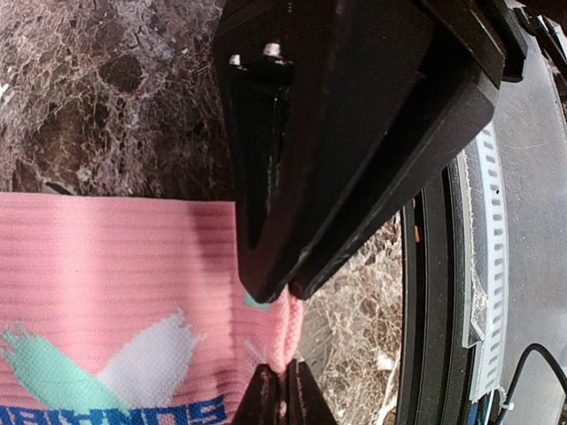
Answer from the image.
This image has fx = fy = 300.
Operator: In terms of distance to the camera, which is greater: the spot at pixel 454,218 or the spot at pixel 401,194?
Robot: the spot at pixel 454,218
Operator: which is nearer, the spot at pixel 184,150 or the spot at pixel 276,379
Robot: the spot at pixel 276,379
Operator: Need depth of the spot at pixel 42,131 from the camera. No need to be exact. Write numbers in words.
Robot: eighty-two millimetres
